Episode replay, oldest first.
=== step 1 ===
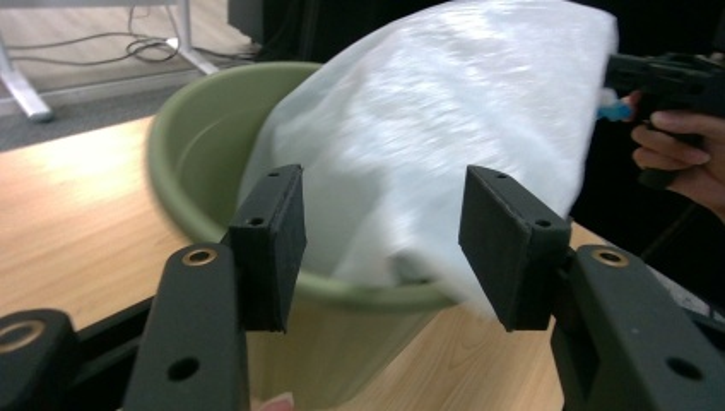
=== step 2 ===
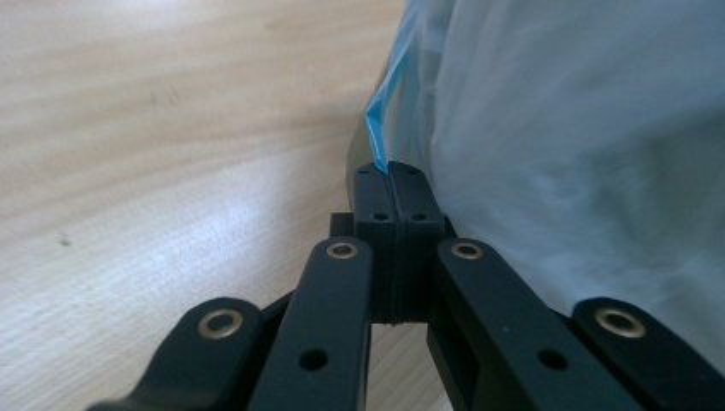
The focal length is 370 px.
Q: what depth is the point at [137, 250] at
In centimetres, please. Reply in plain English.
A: The camera is separated from the point at [137, 250] by 16.1 cm.
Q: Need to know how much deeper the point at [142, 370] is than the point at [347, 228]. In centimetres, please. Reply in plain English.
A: Along the optical axis, the point at [142, 370] is offset behind the point at [347, 228] by 4.8 cm.
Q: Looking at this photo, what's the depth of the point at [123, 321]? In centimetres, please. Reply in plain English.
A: From where the picture was taken, the point at [123, 321] is about 15.0 cm away.
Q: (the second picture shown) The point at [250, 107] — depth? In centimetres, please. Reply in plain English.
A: In camera coordinates, the point at [250, 107] has a depth of 20.6 cm.
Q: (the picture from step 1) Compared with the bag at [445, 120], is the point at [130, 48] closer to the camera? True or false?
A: False
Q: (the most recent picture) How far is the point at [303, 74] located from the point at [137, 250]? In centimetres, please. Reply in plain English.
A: In the real scene, the point at [303, 74] and the point at [137, 250] are separated by 13.5 cm, point to point.
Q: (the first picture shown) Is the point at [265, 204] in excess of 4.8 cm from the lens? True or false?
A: True
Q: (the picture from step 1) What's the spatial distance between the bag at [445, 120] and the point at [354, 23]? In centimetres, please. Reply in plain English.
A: The 3D distance between the bag at [445, 120] and the point at [354, 23] comes to 152.0 cm.
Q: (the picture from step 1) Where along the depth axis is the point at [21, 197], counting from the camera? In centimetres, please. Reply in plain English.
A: Judging by eye, the point at [21, 197] is 36.9 cm from the camera.
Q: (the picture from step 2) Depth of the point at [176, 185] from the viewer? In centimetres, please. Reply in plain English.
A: The distance between the lens and the point at [176, 185] is 17.7 cm.
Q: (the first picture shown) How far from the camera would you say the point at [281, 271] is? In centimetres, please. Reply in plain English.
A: The distance between the camera and the point at [281, 271] comes out to 8.2 cm.
